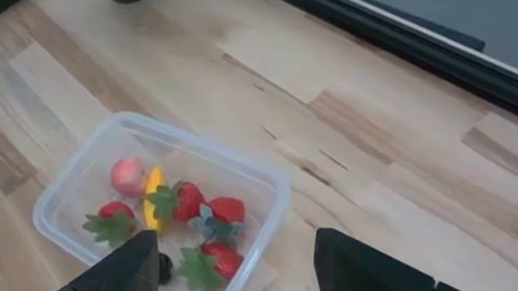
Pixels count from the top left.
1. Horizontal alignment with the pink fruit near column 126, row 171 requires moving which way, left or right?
left
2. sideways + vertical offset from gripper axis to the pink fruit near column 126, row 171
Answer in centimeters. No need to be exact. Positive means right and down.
-7, 7
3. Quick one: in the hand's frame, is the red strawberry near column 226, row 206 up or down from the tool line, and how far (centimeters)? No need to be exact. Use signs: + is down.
8
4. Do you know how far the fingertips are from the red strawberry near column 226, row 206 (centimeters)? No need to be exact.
21
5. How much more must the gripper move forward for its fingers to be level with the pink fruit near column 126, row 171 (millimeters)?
238
